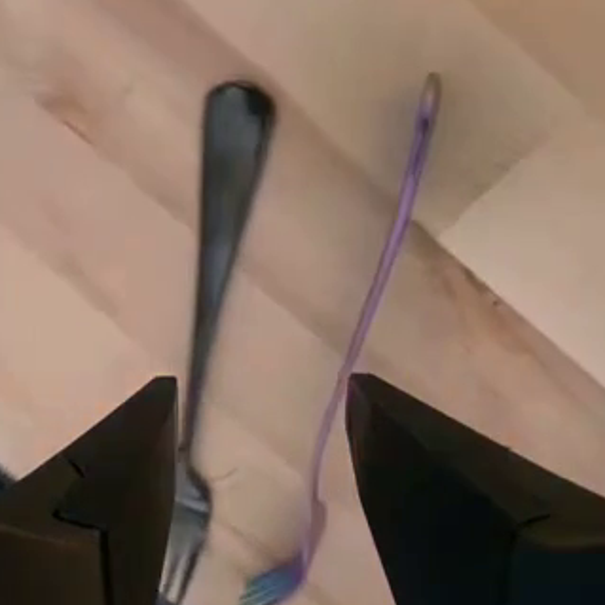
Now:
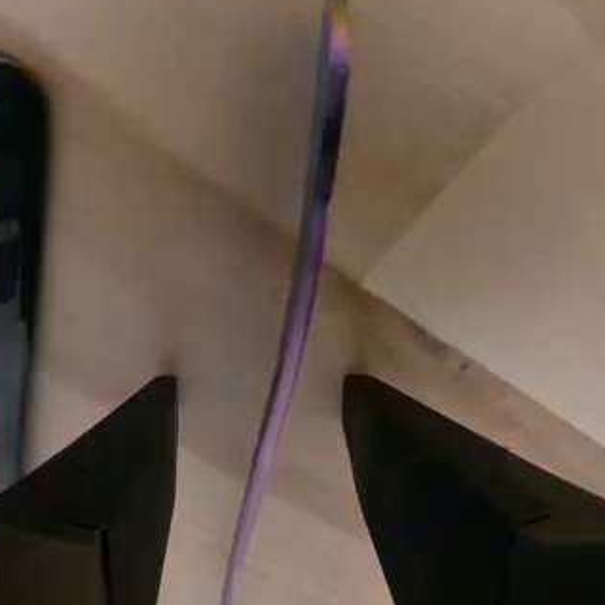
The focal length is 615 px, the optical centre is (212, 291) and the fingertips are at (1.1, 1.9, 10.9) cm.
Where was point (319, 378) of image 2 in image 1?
[401, 295]
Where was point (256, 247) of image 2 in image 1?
[374, 208]
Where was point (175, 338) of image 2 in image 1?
[318, 256]
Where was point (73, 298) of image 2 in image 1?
[265, 225]
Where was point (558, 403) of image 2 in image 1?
[558, 338]
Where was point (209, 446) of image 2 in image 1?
[323, 324]
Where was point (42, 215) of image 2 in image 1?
[257, 179]
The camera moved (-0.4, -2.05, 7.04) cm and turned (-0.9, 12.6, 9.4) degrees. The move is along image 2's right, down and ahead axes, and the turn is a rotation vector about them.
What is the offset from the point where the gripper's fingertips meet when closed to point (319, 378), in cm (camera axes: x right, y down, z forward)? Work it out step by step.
Match in image 1: (401, 295)
Lens distortion: small
Without the rotation = (401, 295) rotated by (0.9, -12.6, -9.4) degrees = (258, 267)
Shift in y = 267 - 378 = -111 px
Pixels from centre = 267 - 291 = -24 px
Depth = (focal length * move down - pixels from centre * move ahead) / shift = (615 * (-2.05) - (-24) * 7.04) / (-111) = (-1260.75 - (-168.96)) / (-111) = -1091.79 / (-111) = 9.8 cm
Right of the camera = (x - centre x) * depth / focal length = (319 - 212) * 9.8 / 615 = 1.7 cm
Down from the camera = (y - centre y) * depth / focal length = (378 - 291) * 9.8 / 615 = 1.4 cm
From the fingertips = (right, down, depth) - fingertips = (1.7, 1.4, 9.8) - (1.1, 1.9, 10.9) = (0.6, -0.5, -1.1) cm
Between the fingers? yes
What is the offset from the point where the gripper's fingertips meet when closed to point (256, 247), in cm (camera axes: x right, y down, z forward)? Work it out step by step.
Match in image 1: (374, 208)
Lens distortion: small
Without the rotation = (374, 208) rotated by (0.9, -12.6, -9.4) degrees = (220, 187)
Shift in y = 187 - 247 = -60 px
Pixels from centre = 187 - 291 = -104 px
Depth = (focal length * move down - pixels from centre * move ahead) / shift = (615 * (-2.05) - (-104) * 7.04) / (-60) = (-1260.75 - (-732.16)) / (-60) = -528.59 / (-60) = 8.8 cm
Right of the camera = (x - centre x) * depth / focal length = (256 - 212) * 8.8 / 615 = 0.6 cm
Down from the camera = (y - centre y) * depth / focal length = (247 - 291) * 8.8 / 615 = -0.6 cm
From the fingertips = (right, down, depth) - fingertips = (0.6, -0.6, 8.8) - (1.1, 1.9, 10.9) = (-0.5, -2.5, -2.1) cm
Between the fingers? no
